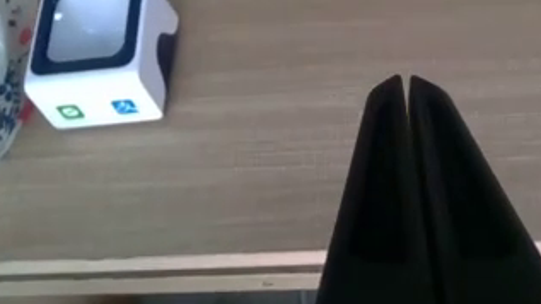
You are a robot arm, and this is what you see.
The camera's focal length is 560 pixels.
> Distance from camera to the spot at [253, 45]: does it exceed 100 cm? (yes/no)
no
